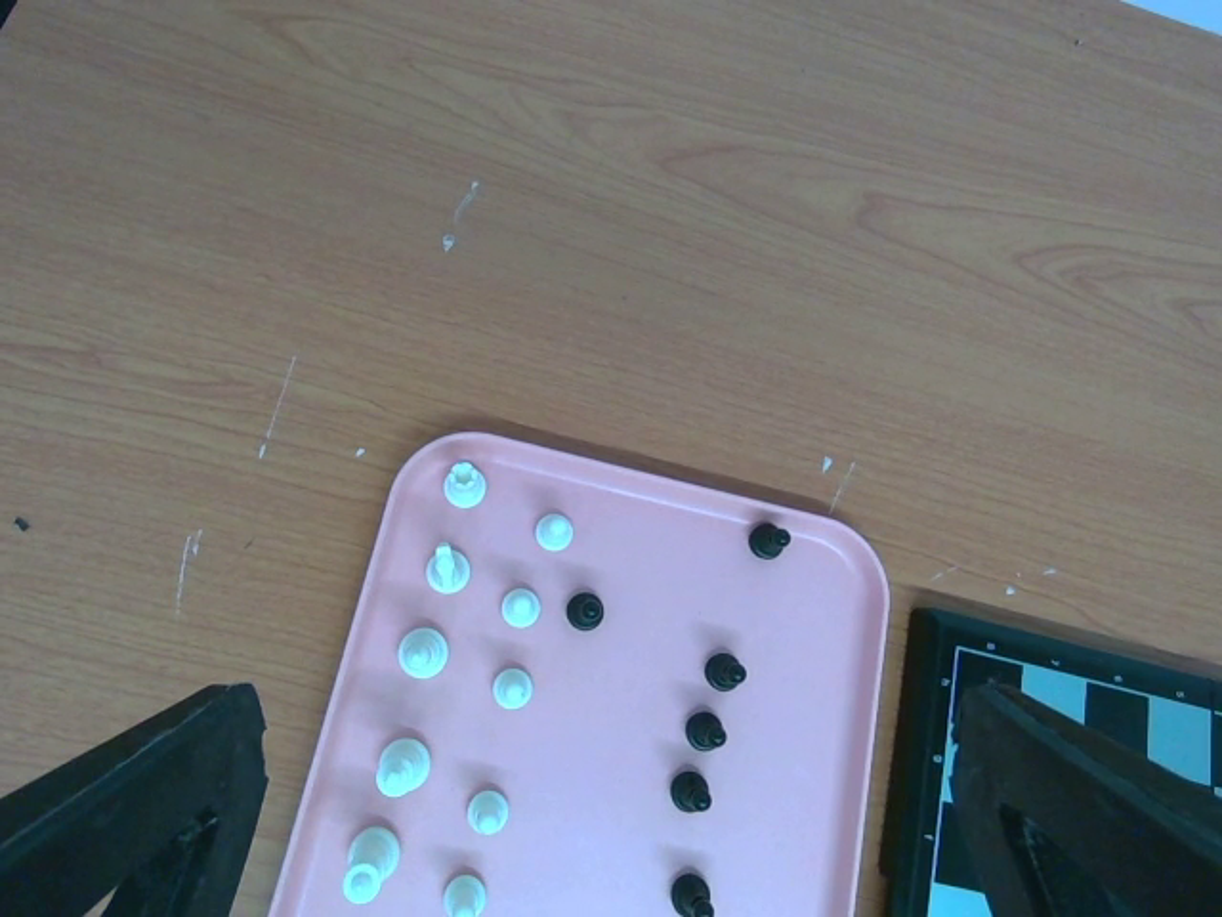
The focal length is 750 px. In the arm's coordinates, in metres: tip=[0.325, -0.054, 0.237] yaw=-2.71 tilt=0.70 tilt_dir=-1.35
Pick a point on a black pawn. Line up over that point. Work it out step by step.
Black pawn: at (770, 539)
Spot straight below the gripper: (519, 680)
Error right in the picture ≈ 0.109 m
Error up in the picture ≈ 0.059 m
Picture right, in the arm's axes = (cos(yaw), sin(yaw)) = (cos(-2.71), sin(-2.71)) = (-0.908, -0.418)
Picture up, in the arm's axes = (-sin(yaw), cos(yaw)) = (0.418, -0.908)
Move = error right × picture right + error up × picture up = 0.109 × (-0.908, -0.418) + 0.059 × (0.418, -0.908) = (-0.074, -0.099) m
Goal = tip + move = (0.325, -0.054) + (-0.074, -0.099) = (0.251, -0.153) m
Length of the move = √((-0.074)² + (-0.099)²) = 0.124 m
Lined up to begin with (within 0.02 m)? 0.124 ≥ 0.02, so no
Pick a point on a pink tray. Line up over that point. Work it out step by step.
Pink tray: at (596, 841)
Spot straight below the gripper: (519, 680)
Error right in the picture ≈ 0.033 m
Error up in the picture ≈ -0.062 m
Picture right, in the arm's axes = (cos(yaw), sin(yaw)) = (cos(-2.71), sin(-2.71)) = (-0.908, -0.418)
Picture up, in the arm's axes = (-sin(yaw), cos(yaw)) = (0.418, -0.908)
Move = error right × picture right + error up × picture up = 0.033 × (-0.908, -0.418) + (-0.062) × (0.418, -0.908) = (-0.056, 0.043) m
Goal = tip + move = (0.325, -0.054) + (-0.056, 0.043) = (0.269, -0.011) m
Length of the move = √((-0.056)² + 0.043²) = 0.071 m
Lined up to begin with (within 0.02 m)? 0.071 ≥ 0.02, so no
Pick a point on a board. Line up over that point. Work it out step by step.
Board: at (1152, 705)
Spot straight below the gripper: (519, 680)
Error right in the picture ≈ 0.284 m
Error up in the picture ≈ -0.013 m
Picture right, in the arm's axes = (cos(yaw), sin(yaw)) = (cos(-2.71), sin(-2.71)) = (-0.908, -0.418)
Picture up, in the arm's axes = (-sin(yaw), cos(yaw)) = (0.418, -0.908)
Move = error right × picture right + error up × picture up = 0.284 × (-0.908, -0.418) + (-0.013) × (0.418, -0.908) = (-0.263, -0.107) m
Goal = tip + move = (0.325, -0.054) + (-0.263, -0.107) = (0.062, -0.161) m
Length of the move = √((-0.263)² + (-0.107)²) = 0.284 m
Lined up to begin with (within 0.02 m)? 0.284 ≥ 0.02, so no
